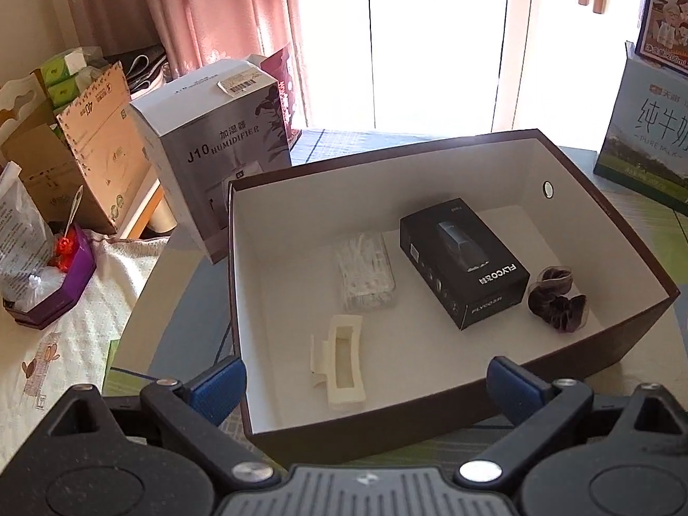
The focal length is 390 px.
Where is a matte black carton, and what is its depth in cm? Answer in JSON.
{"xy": [462, 268], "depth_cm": 36.5}
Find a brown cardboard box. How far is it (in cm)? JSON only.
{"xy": [636, 250], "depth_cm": 29.0}
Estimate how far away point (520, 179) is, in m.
0.448
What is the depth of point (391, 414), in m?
0.217
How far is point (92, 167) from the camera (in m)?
0.853
